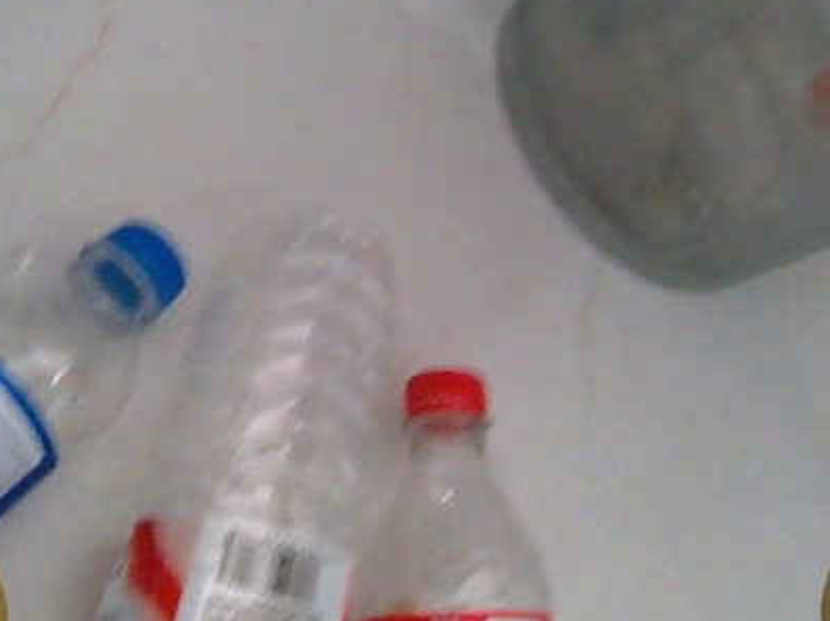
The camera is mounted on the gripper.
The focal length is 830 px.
**Report fingertip-to-bin located at column 772, row 67 range.**
The gap between the jaw tips and the bin located at column 772, row 67 is about 0.315 m.

